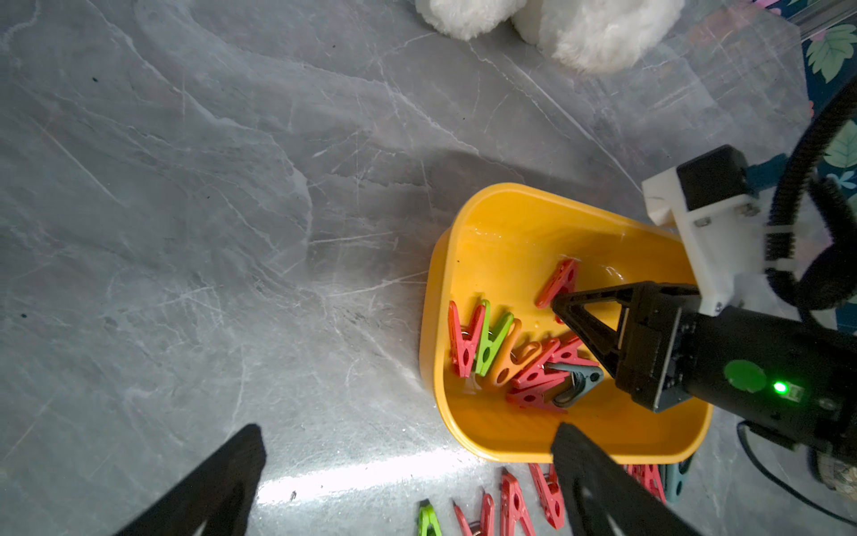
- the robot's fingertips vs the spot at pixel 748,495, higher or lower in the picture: higher
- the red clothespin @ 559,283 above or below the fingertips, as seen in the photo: above
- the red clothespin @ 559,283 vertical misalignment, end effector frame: down: 4.4 cm
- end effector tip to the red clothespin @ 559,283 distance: 22.0 cm
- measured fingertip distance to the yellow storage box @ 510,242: 20.2 cm
